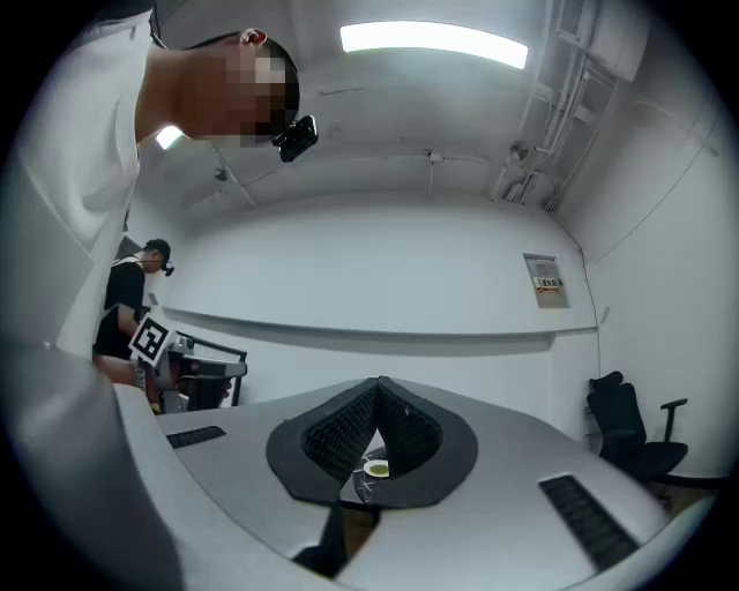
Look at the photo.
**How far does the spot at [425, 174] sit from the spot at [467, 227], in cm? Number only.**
76

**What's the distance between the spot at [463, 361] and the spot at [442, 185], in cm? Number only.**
189

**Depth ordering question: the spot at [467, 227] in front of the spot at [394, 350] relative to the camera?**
no

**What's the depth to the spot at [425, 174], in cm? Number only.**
167

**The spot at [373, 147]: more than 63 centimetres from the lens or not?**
yes

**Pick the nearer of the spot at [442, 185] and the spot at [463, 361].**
spot at [463, 361]

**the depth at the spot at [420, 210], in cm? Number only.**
171

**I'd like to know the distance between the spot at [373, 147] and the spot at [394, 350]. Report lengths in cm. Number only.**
197

